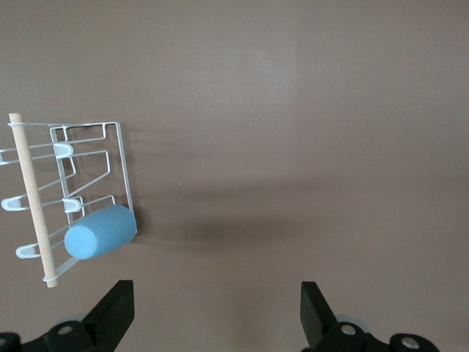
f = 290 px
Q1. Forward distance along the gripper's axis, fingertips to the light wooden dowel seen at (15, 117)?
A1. 21.5 centimetres

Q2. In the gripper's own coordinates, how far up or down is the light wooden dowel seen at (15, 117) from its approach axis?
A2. 12.4 centimetres up

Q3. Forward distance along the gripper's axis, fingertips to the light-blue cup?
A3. 27.4 centimetres

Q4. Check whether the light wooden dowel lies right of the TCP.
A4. no

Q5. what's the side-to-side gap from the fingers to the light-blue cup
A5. 19.6 centimetres left

